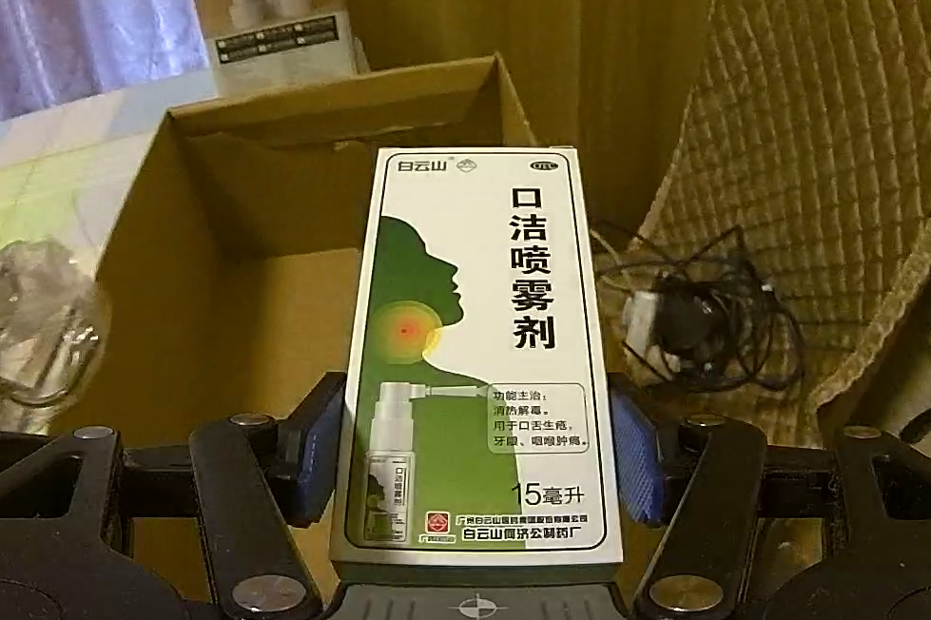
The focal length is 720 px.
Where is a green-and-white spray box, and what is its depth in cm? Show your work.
Location: (475, 424)
Opposite edges: (350, 365), (603, 365)
Size in the image = 603 - 350 = 253 px
Physical size ≈ 4.9 cm
Distance from the camera = focal length * physical size / size in the image = 720 * 4.9 / 253 = 13.9 cm
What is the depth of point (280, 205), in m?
0.468
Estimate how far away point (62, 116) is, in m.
0.696
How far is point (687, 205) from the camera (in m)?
0.899
